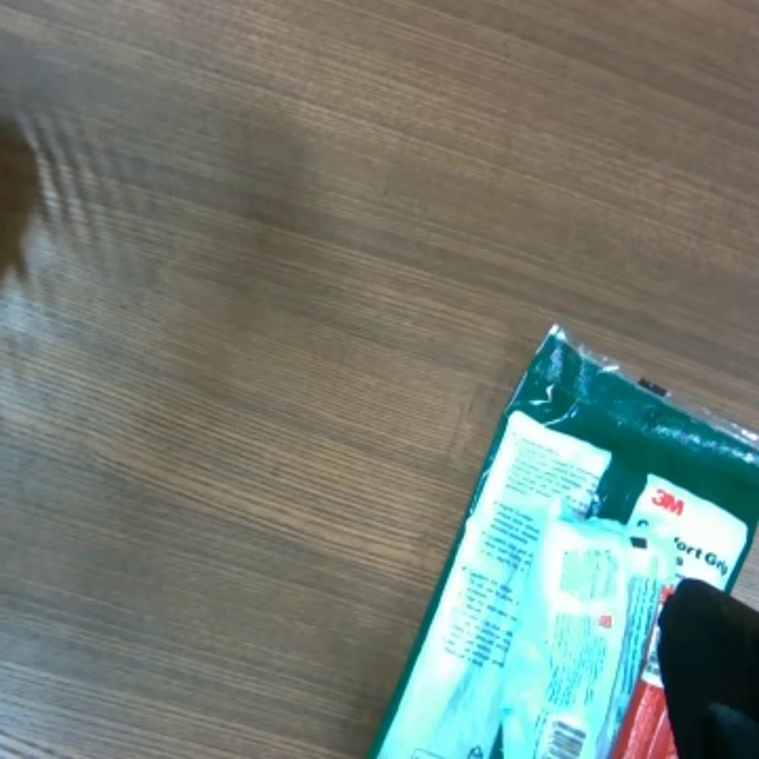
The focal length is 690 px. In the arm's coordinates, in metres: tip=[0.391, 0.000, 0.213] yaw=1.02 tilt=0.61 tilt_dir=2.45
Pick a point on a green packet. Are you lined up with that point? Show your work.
Green packet: at (601, 450)
Going straight down, the gripper lands at: (257, 524)
Error right in the image ≈ 0.162 m
Error up in the image ≈ 0.036 m
Image right, in the arm's axes = (cos(yaw), sin(yaw)) = (cos(1.02), sin(1.02)) = (0.523, 0.852)
Image up, in the arm's axes = (-sin(yaw), cos(yaw)) = (-0.852, 0.523)
Move = error right × image right + error up × image up = 0.162 × (0.523, 0.852) + 0.036 × (-0.852, 0.523) = (0.054, 0.157) m
Target = tip + move = (0.391, 0.000) + (0.054, 0.157) = (0.445, 0.157) m
Distance to move = √(0.054² + 0.157²) = 0.166 m
Lined up (within 0.02 m)? 0.166 ≥ 0.02, so no
